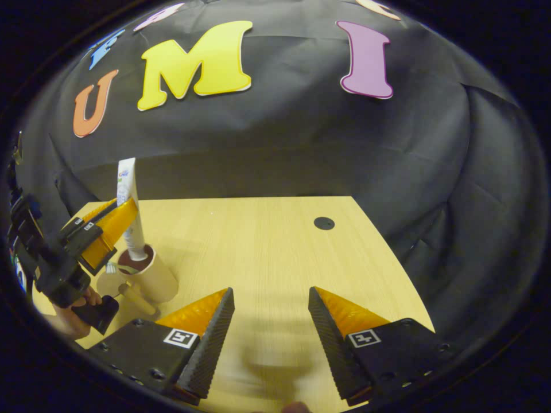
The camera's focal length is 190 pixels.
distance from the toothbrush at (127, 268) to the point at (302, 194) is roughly 466 millimeters
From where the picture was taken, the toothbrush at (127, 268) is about 198 millimeters away.
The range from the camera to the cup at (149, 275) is 202 millimeters.
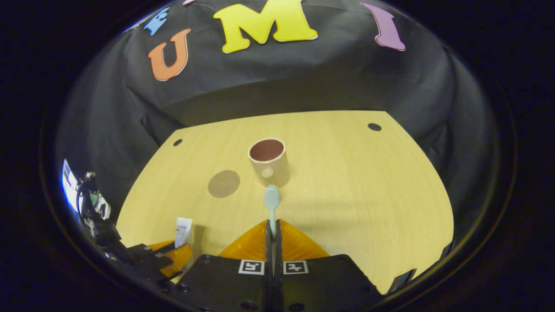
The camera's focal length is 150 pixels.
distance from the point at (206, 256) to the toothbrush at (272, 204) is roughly 85 millimeters
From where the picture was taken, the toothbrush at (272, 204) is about 138 millimeters away.
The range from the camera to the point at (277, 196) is 141 millimeters.
